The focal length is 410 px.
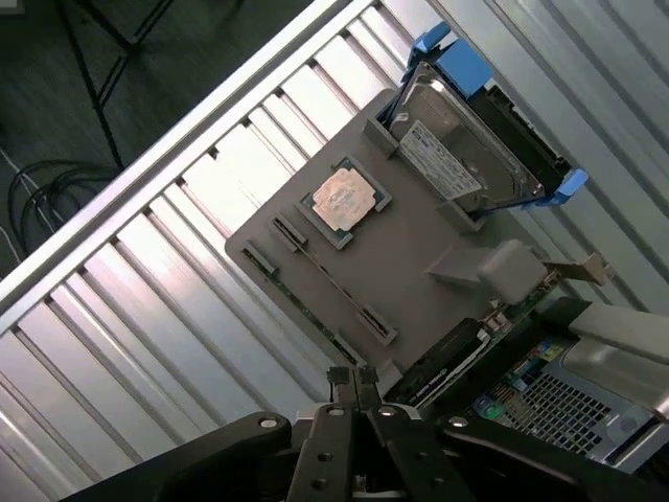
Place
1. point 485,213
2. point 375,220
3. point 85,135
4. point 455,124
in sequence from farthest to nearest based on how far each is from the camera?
point 85,135, point 375,220, point 485,213, point 455,124

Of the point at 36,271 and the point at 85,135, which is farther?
the point at 85,135

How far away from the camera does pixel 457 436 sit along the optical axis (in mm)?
97

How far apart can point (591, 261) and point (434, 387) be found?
13.3cm

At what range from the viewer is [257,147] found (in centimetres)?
37.2

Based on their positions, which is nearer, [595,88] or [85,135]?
[595,88]

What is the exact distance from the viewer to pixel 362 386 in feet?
0.459

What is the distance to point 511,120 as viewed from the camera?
0.717 ft

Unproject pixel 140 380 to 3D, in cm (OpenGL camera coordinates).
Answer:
(-17.5, -11.3, -37.2)

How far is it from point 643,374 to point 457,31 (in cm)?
31.4

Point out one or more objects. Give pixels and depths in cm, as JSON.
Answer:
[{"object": "square silver processor", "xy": [339, 200], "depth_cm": 35.0}, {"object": "hard drive", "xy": [451, 158], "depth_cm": 27.4}]

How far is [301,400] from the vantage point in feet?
1.227

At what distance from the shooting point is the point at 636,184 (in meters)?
0.379

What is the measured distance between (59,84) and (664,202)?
1.451 m

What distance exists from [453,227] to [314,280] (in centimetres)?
13.2

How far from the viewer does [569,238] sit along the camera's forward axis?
1.243ft

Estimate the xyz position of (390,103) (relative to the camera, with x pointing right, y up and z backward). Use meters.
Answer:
(0.045, 0.120, -0.321)

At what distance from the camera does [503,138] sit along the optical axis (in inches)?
8.66
